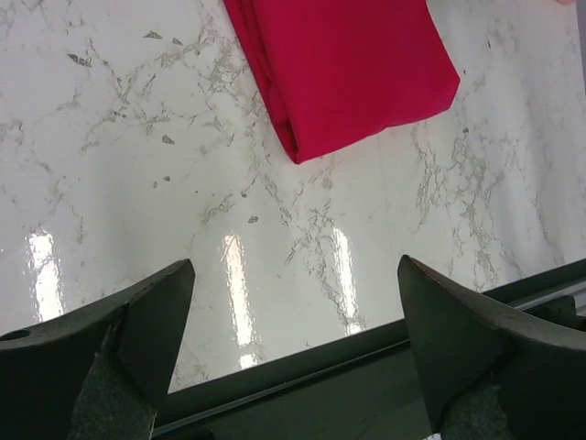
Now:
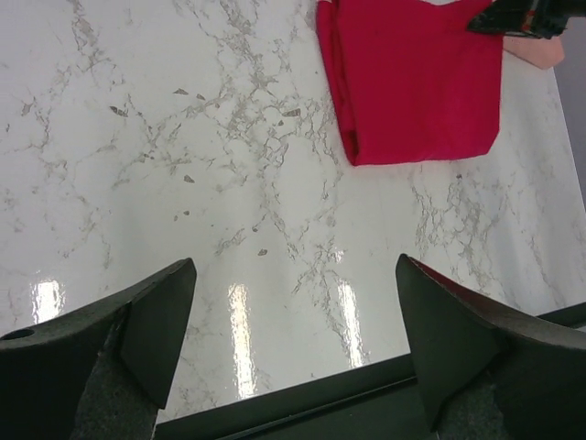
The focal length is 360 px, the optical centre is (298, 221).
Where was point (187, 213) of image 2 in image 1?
[167, 178]
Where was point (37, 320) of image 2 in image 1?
[6, 302]
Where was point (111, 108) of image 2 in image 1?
[70, 56]
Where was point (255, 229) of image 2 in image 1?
[244, 194]
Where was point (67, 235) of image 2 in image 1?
[31, 207]
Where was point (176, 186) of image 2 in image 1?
[153, 148]
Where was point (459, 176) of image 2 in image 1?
[465, 130]
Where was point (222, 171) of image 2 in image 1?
[205, 130]
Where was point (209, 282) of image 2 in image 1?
[195, 254]
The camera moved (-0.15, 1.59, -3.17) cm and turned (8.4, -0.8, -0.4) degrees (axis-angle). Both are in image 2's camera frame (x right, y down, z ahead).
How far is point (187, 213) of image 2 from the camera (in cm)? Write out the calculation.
Same point in image 1: (167, 178)
Lens distortion: small
With the camera's turn undone = (167, 178) rotated by (-8.4, 0.8, 0.4) degrees = (174, 230)
Disparity in y = 230 − 213 = 17 px
Pixels from centre = 230 − 221 = 9 px
Depth = (focal length × move down − pixels from centre × move ahead) ÷ disparity = (360 × 1.59 − 9 × (-3.17)) ÷ 17 = (572.4 − (-28.53)) ÷ 17 = 600.93 ÷ 17 = 35.3 cm
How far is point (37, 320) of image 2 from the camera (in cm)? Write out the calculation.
Same point in image 1: (6, 302)
Lens distortion: small
With the camera's turn undone = (6, 302) rotated by (-8.4, 0.8, 0.4) degrees = (1, 356)
Disparity in x = 1 − 37 = -36 px
Pixels from centre = 1 − 298 = -297 px
Depth = (focal length × move right − pixels from centre × move ahead) ÷ disparity = (360 × (-0.15) − (-297) × (-3.17)) ÷ (-36) = (-54 − 941.49) ÷ (-36) = -995.49 ÷ (-36) = 27.7 cm
